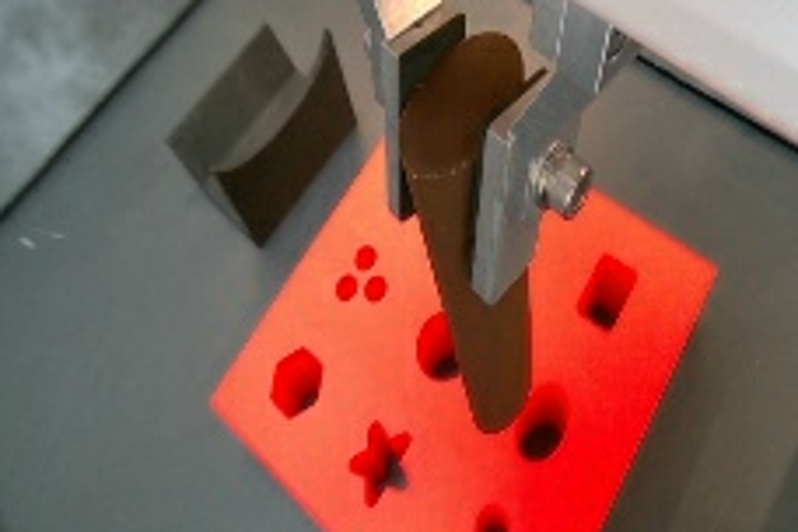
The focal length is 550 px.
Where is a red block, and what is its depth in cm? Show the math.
Position in the image: (348, 390)
Edge pixels: (265, 321), (619, 489)
Size in pixels = √((619 - 265)² + (489 - 321)²) = 392 px
Real size ≈ 23.2 cm
Distance = focal length · real size / size in pixels = 550 · 23.2 / 392 = 32.6 cm
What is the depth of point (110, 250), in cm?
47.4
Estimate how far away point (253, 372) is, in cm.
35.3
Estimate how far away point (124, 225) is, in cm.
48.0
